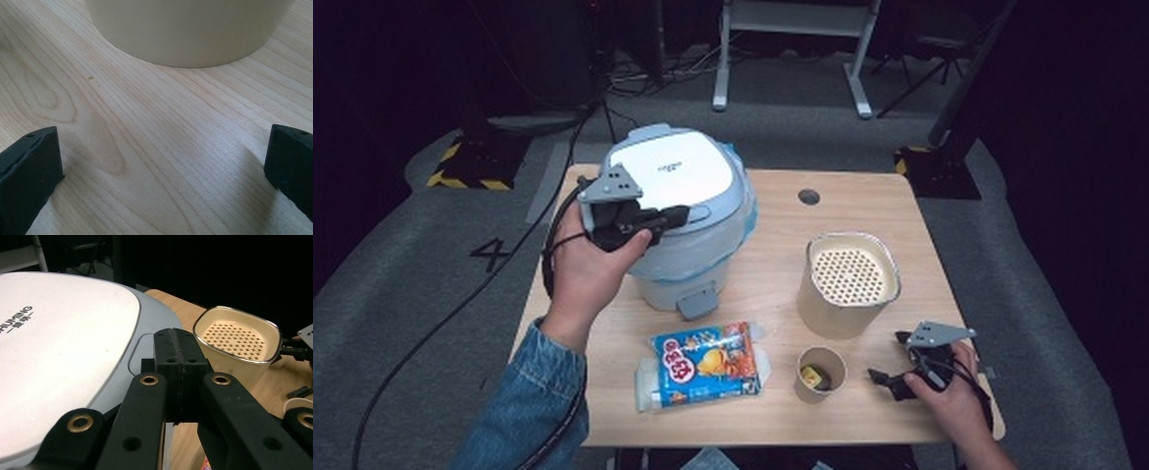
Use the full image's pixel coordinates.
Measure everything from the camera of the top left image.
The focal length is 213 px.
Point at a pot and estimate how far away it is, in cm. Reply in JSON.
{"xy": [187, 29], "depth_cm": 10.1}
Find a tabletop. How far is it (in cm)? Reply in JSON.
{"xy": [143, 128], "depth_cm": 10.5}
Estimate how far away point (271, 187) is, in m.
0.09
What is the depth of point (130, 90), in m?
0.12
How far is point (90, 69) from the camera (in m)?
0.12
